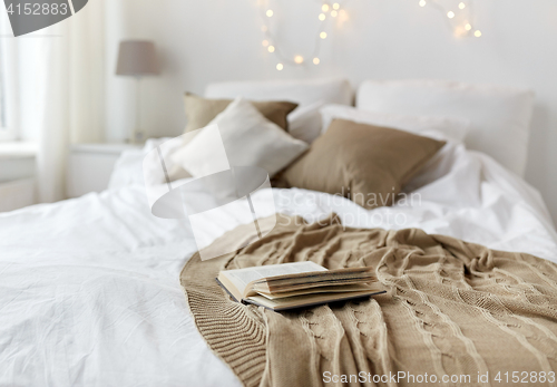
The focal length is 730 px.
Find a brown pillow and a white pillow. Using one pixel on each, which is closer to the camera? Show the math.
Brown pillow: at (361, 162), depth: about 210.5 cm
White pillow: at (461, 103), depth: about 241.9 cm
Compare the depths: 210.5 < 241.9
Closer to the camera: brown pillow
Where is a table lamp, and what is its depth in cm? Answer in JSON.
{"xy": [137, 68], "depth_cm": 293.3}
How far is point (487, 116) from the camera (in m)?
2.402
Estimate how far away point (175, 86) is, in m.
3.118
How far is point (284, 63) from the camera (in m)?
2.855
